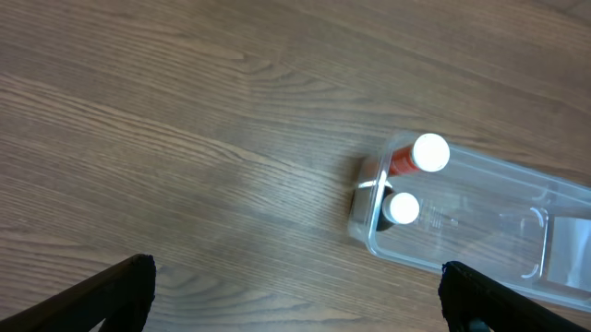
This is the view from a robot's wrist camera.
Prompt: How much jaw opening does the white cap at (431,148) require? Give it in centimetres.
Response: Probably around 3.4 cm.

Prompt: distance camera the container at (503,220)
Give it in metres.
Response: 0.428 m from the camera.

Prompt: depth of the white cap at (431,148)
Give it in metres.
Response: Maybe 0.267 m.

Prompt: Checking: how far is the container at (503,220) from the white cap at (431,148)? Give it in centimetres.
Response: Somewhere around 25.7 cm.

